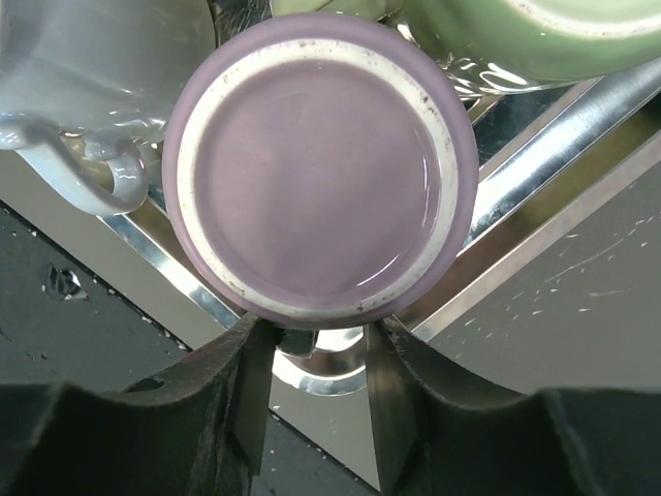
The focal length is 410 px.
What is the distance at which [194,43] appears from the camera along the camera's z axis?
16.0 centimetres

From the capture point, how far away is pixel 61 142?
0.130 m

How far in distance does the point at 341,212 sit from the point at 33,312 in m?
0.203

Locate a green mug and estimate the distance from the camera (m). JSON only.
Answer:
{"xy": [537, 31], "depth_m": 0.088}

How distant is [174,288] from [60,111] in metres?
0.108

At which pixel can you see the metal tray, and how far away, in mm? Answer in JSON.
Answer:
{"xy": [563, 119], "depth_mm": 171}

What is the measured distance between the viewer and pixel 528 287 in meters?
0.197

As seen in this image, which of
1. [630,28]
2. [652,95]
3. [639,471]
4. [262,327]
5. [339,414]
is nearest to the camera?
[639,471]

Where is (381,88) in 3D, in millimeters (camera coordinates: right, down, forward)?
(12, -37, 93)

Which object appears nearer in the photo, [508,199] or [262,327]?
[262,327]

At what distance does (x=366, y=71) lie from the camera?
0.300 ft

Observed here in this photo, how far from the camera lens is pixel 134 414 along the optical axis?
4.2 centimetres

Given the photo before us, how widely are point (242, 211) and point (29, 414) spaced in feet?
0.249

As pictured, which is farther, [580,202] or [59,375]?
[59,375]

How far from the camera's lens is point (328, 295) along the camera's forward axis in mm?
108

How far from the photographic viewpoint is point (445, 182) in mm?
97

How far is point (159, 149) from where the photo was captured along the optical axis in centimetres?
18.6

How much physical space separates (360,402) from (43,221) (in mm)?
191

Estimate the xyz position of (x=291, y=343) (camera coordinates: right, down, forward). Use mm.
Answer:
(-13, 31, 137)
